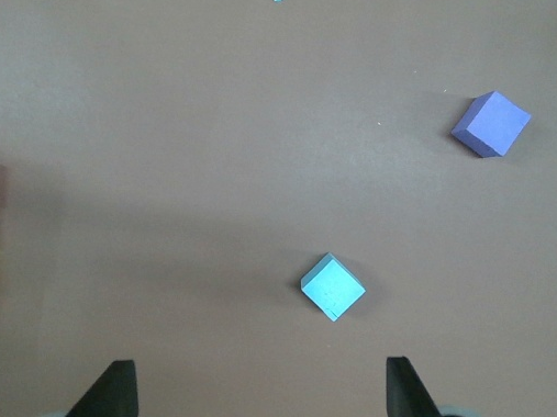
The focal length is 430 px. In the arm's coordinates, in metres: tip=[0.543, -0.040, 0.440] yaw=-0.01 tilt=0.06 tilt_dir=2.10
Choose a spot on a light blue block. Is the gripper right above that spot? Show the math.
Light blue block: pixel (330, 284)
Going straight down, the gripper lands at: (290, 231)
Gap right in the picture ≈ 0.054 m
Gap up in the picture ≈ -0.064 m
Picture right, in the arm's axes = (cos(yaw), sin(yaw)) = (cos(-0.01), sin(-0.01)) = (1.000, -0.010)
Picture up, in the arm's axes = (-sin(yaw), cos(yaw)) = (0.010, 1.000)
Move = gap right · picture right + gap up · picture up = 0.054 · (1.000, -0.010) + (-0.064) · (0.010, 1.000) = (0.053, -0.065) m
Target = tip + move = (0.543, -0.040) + (0.053, -0.065) = (0.596, -0.105) m
Distance to move = √(0.053² + (-0.065)²) = 0.084 m
Lined up (within 0.02 m)? 0.084 ≥ 0.02, so no
